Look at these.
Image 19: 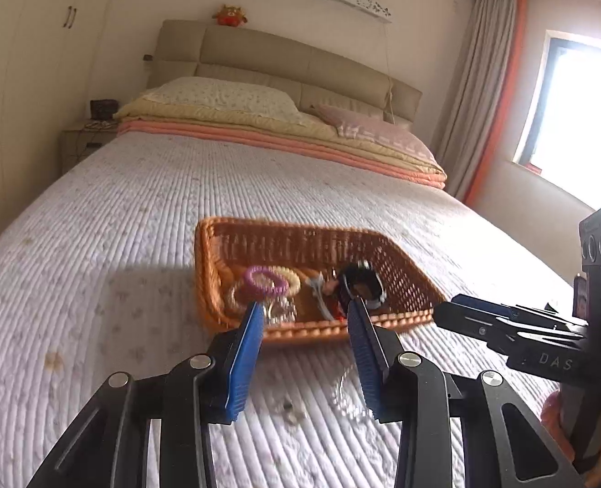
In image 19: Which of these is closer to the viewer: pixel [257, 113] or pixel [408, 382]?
Going with pixel [408, 382].

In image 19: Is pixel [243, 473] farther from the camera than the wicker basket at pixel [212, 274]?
No.

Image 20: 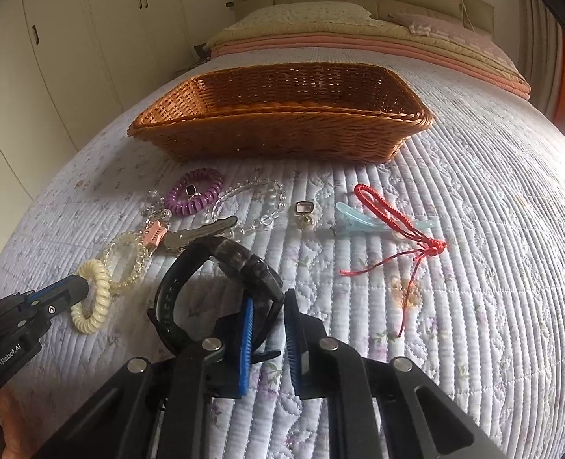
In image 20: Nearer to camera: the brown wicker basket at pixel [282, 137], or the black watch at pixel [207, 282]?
The black watch is in front.

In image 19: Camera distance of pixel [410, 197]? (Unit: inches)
Maybe 42.1in.

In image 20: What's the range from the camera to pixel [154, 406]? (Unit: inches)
Looks like 2.1in.

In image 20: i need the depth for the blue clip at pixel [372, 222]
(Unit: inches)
It's about 6.3in away.

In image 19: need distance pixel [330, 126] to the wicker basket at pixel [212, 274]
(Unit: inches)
Close to 45.0in.

